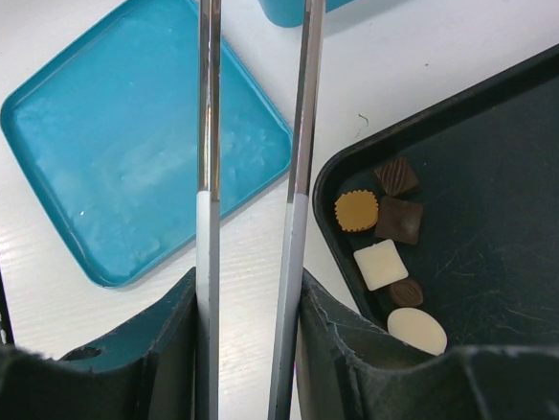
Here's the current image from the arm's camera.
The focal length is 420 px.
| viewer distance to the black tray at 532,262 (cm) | 27.2 |
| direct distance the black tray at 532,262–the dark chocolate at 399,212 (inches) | 3.7 |
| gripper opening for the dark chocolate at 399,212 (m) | 0.026 |
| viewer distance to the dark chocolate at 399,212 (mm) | 271 |
